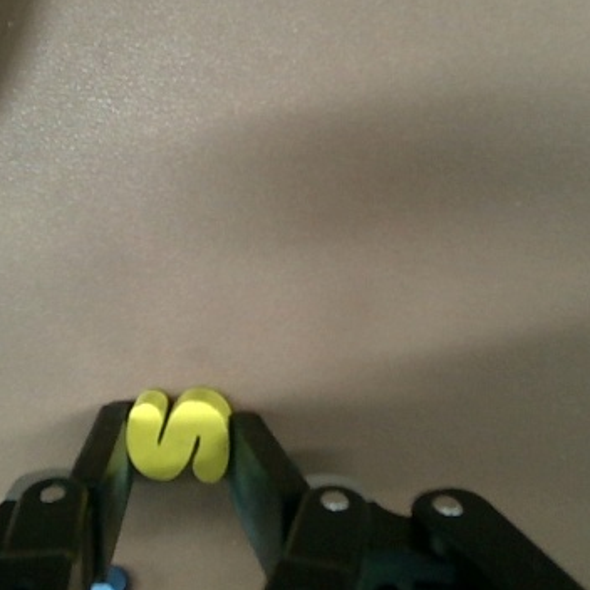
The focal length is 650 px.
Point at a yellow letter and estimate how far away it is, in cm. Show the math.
Pixel: (163, 446)
Edge pixels: (126, 432), (228, 435)
Apparent size = sqrt((228 - 126)**2 + (435 - 432)**2) = 102 px
Actual size ~ 2.3 cm
Distance = focal length * actual size / apparent size = 650 * 2.3 / 102 = 14.7 cm
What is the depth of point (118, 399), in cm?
15.7
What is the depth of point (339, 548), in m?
0.102
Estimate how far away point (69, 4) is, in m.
0.148
